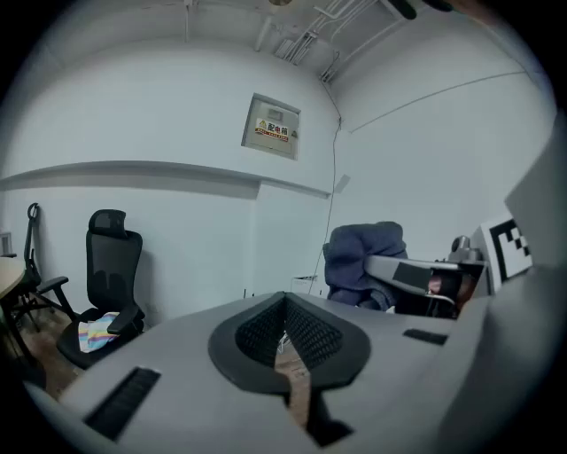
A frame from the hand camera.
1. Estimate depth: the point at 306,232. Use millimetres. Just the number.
1213
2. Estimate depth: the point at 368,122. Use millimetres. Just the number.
947
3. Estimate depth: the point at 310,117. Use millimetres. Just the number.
1101
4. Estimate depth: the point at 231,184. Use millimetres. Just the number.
1018
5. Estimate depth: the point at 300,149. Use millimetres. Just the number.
1071
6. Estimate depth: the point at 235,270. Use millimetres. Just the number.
1058
